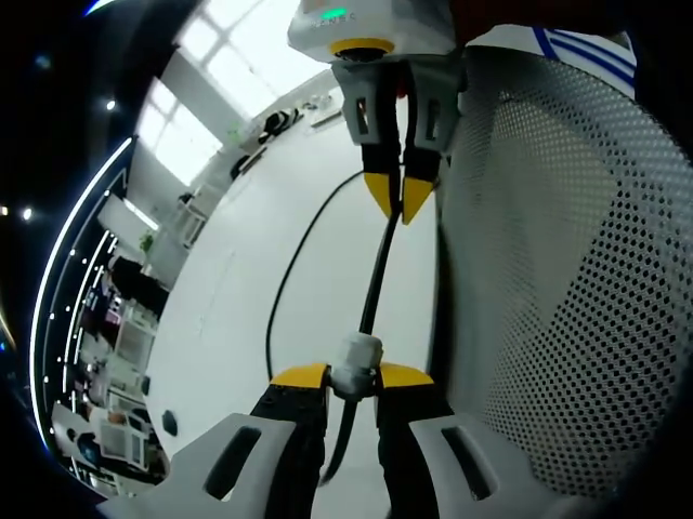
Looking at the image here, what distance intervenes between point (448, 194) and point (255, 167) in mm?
1140

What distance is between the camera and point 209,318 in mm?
508

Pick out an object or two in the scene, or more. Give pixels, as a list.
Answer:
- small white plastic cable gland [356,362]

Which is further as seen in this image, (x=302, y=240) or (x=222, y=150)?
(x=222, y=150)

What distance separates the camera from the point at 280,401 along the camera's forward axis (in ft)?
0.234

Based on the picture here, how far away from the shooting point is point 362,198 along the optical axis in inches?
16.62

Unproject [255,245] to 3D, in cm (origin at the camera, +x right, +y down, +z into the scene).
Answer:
(-24.9, -4.1, 55.8)

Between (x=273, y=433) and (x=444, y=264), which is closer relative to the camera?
(x=273, y=433)

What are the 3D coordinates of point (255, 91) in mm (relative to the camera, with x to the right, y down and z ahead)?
(-1058, -1880, 1847)

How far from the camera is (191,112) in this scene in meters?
1.962

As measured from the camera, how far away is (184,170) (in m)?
2.804

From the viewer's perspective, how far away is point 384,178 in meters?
0.154

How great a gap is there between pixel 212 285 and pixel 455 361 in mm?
646

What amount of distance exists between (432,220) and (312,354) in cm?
25.3

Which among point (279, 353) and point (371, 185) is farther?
point (279, 353)

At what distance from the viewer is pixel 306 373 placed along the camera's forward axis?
92mm

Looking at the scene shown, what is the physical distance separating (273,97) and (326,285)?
2556 mm

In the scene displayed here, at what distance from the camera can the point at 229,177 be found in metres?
1.409
